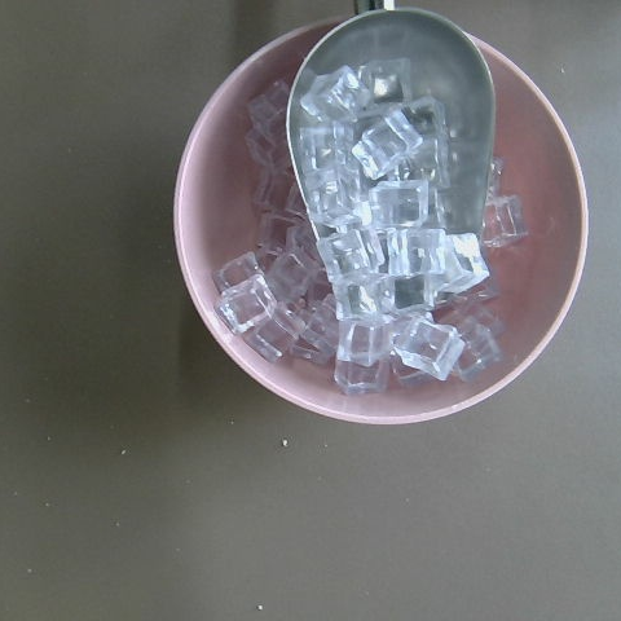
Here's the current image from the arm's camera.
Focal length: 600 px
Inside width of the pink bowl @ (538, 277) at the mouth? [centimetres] 19.0
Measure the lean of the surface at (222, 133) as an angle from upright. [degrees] 16
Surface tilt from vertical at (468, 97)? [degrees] 42
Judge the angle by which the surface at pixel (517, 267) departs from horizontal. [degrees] 72
